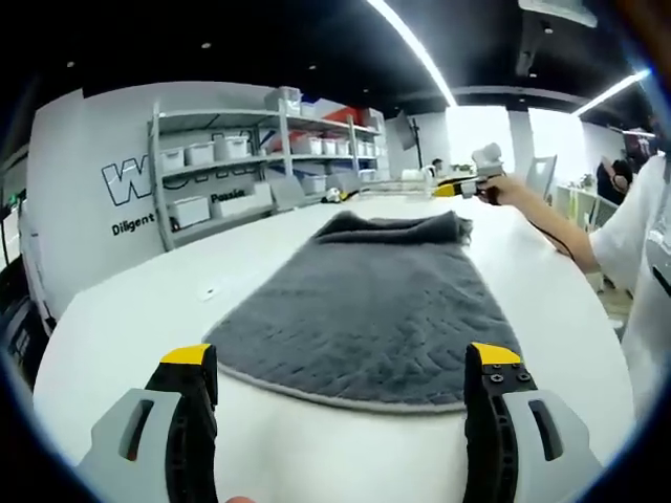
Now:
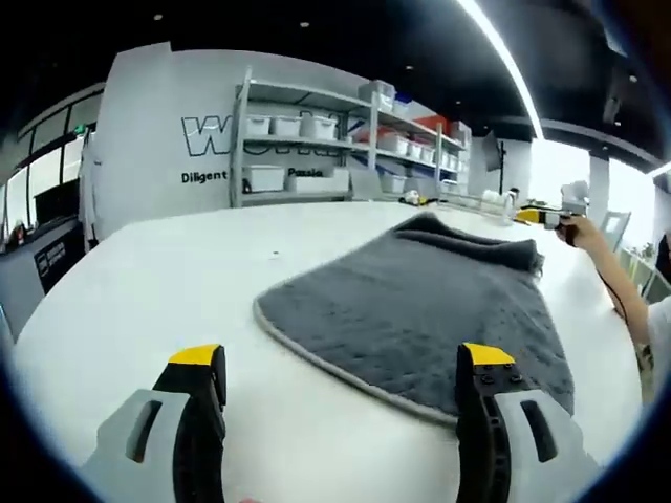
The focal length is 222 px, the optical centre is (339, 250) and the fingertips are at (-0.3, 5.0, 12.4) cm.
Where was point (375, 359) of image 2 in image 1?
[312, 368]
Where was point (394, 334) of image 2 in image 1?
[328, 341]
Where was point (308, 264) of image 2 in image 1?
[241, 294]
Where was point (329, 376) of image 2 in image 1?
[275, 395]
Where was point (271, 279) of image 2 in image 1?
[210, 319]
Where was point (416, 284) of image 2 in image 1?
[343, 287]
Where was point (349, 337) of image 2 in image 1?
[289, 355]
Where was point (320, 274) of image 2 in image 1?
[253, 301]
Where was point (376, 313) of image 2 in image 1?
[311, 325]
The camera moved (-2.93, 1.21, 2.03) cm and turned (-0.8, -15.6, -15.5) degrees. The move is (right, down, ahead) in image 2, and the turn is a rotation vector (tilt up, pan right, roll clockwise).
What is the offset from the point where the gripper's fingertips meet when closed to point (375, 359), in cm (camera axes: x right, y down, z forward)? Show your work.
In image 1: (312, 368)
Lens distortion: too large to triangulate
Estimated depth ≈ 14.9 cm
Right of the camera ≈ 2.7 cm
Down from the camera ≈ 8.1 cm
Offset = (right, down, depth) − fingertips = (2.7, 8.1, 14.9) − (-0.3, 5.0, 12.4) = (3.0, 3.1, 2.5) cm
Between the fingers? no
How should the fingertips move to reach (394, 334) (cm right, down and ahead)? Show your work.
In image 1: (328, 341)
Lens distortion: too large to triangulate
Estimated depth ≈ 17.7 cm
Right of the camera ≈ 4.8 cm
Down from the camera ≈ 7.3 cm
Offset = (right, down, depth) − fingertips = (4.8, 7.3, 17.7) − (-0.3, 5.0, 12.4) = (5.1, 2.3, 5.3) cm
Between the fingers? no
